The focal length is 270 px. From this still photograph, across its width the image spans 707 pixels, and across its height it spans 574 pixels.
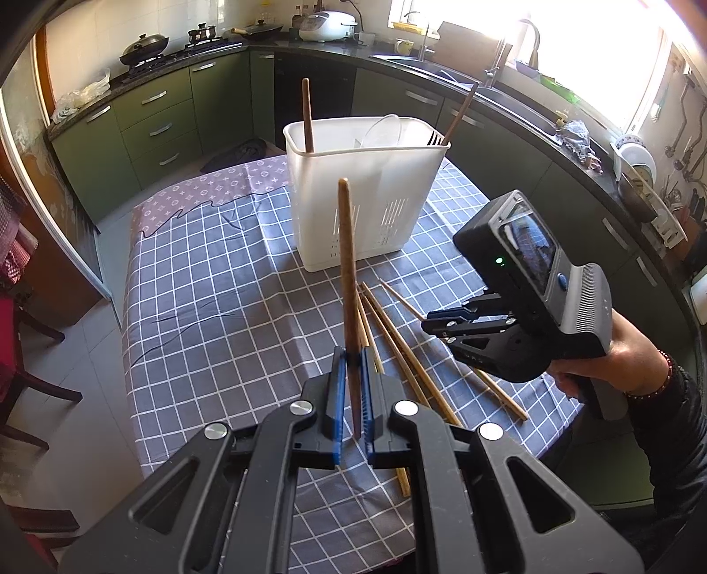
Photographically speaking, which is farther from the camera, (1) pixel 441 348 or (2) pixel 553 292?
(1) pixel 441 348

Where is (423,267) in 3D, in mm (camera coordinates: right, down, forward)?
(92, -28, 336)

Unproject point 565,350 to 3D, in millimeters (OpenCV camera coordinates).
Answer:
(129, 37, 122)

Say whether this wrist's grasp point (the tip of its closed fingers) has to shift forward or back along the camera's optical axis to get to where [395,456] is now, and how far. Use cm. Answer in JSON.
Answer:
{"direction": "back", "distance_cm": 6.2}

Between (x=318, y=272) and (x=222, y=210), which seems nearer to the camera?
(x=318, y=272)

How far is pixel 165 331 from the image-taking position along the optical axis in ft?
0.822

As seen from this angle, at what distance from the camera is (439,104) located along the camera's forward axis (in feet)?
2.388

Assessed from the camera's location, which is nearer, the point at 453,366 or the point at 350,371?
the point at 350,371

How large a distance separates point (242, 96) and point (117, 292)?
1397mm

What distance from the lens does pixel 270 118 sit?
142.2cm

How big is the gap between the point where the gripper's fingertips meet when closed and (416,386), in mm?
150

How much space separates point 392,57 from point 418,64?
0.143 metres

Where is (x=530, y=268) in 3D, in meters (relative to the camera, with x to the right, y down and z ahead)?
(0.101, -0.012, 0.129)

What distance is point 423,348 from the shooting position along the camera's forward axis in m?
0.278

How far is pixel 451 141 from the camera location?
797 mm

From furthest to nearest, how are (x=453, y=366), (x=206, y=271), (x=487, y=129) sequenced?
(x=487, y=129) → (x=206, y=271) → (x=453, y=366)

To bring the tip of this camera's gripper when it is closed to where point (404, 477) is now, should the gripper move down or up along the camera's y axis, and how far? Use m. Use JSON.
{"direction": "down", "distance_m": 0.138}

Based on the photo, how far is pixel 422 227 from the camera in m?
0.375

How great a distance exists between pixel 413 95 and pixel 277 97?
3.017 ft

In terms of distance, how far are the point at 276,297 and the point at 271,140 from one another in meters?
1.687

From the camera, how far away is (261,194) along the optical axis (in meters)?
0.378

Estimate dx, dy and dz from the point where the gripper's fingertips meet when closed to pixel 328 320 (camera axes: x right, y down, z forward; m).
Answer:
(-0.023, -0.002, 0.154)

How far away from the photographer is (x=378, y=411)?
8.3 centimetres

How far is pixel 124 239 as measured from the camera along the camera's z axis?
115.3 centimetres

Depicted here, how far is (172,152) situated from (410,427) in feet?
6.114

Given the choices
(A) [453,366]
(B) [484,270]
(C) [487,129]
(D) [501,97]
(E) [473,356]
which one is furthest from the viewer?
(D) [501,97]

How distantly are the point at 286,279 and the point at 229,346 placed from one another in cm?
9.9
